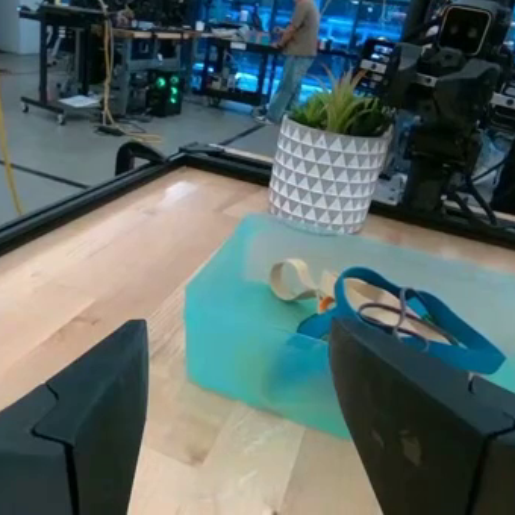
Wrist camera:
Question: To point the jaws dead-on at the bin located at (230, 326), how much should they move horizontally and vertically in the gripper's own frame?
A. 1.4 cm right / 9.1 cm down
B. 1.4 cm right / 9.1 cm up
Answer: A. 1.4 cm right / 9.1 cm down

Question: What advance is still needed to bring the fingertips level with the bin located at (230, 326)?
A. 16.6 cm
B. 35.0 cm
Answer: A. 16.6 cm

